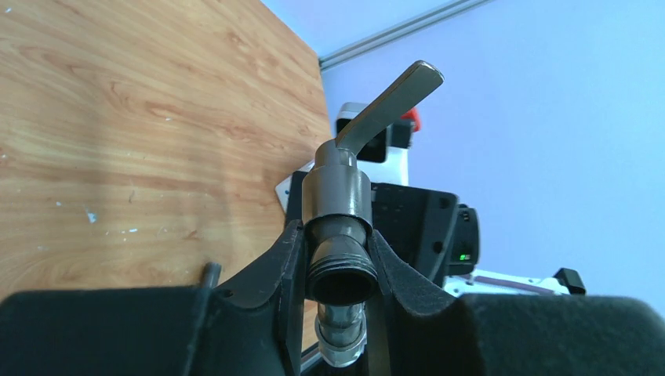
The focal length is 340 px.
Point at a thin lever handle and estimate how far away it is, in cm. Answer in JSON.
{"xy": [419, 81], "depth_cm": 12.2}
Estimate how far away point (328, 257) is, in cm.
10.6
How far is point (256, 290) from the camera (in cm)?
7.7
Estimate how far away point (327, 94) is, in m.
1.020
